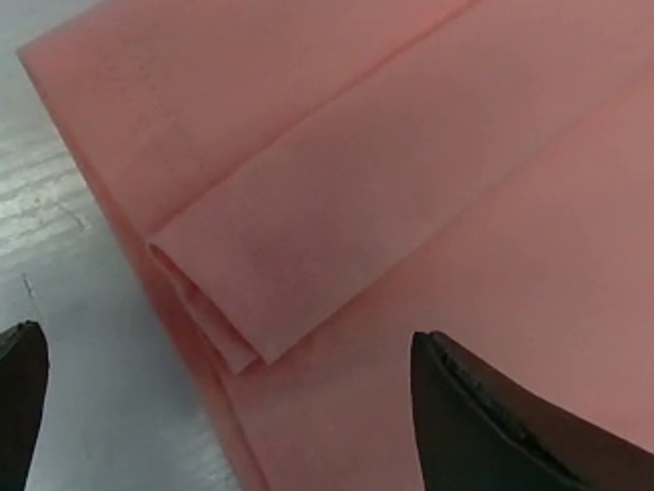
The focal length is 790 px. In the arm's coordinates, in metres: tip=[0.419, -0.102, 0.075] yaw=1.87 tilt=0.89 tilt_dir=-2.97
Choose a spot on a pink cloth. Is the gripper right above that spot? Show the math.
Pink cloth: pixel (538, 89)
Spot straight below the gripper: (204, 320)
Gap right in the picture: about 0.094 m
Gap up in the picture: about 0.064 m
Picture right, in the arm's axes = (cos(yaw), sin(yaw)) = (cos(1.87), sin(1.87)) = (-0.295, 0.956)
Picture up, in the arm's axes = (-sin(yaw), cos(yaw)) = (-0.956, -0.295)
Move = gap right * picture right + gap up * picture up = 0.094 * (-0.295, 0.956) + 0.064 * (-0.956, -0.295) = (-0.089, 0.071) m
New position = tip + move = (0.419, -0.102) + (-0.089, 0.071) = (0.330, -0.031) m
Distance to move = sqrt((-0.089)^2 + 0.071^2) = 0.114 m
Lined up (within 0.02 m)? 0.114 >= 0.02, so no
